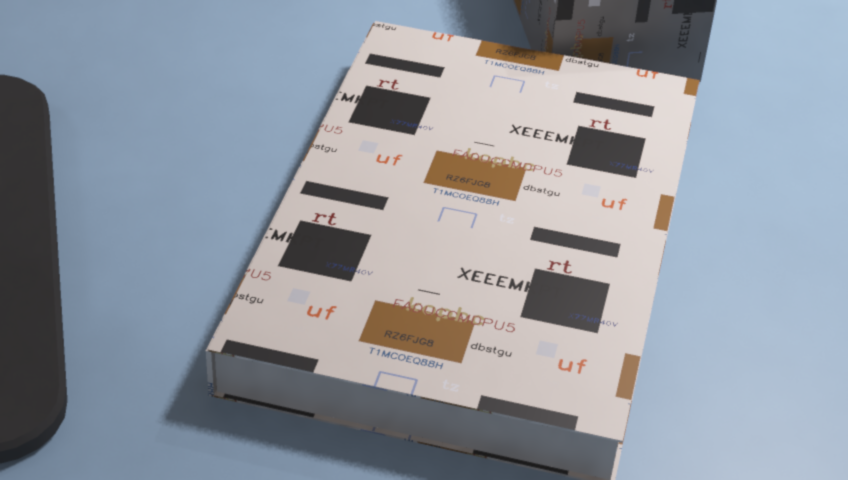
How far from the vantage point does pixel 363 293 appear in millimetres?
571

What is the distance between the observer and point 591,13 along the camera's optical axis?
2.247 ft

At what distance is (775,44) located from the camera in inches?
29.45

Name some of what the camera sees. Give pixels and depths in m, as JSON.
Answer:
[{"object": "book", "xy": [467, 253], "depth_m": 0.590}]

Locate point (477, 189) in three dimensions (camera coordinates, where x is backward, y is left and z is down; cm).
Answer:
(-61.9, -2.1, -2.0)

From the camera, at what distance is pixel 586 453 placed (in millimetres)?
535

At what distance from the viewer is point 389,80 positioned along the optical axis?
2.201 ft

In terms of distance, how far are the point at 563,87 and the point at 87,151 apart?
20.5cm

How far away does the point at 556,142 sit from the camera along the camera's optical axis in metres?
0.64

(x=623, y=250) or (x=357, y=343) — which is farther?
(x=623, y=250)

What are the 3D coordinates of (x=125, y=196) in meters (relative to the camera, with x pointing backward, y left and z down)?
(-0.643, 0.123, -0.018)

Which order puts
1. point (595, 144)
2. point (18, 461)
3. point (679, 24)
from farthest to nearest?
point (679, 24)
point (595, 144)
point (18, 461)

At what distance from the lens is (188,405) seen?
0.56 m

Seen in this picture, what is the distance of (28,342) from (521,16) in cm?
30.1

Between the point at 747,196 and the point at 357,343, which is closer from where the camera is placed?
the point at 357,343

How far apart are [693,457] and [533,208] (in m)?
0.12

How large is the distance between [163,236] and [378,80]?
117mm

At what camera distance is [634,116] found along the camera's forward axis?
2.164 ft
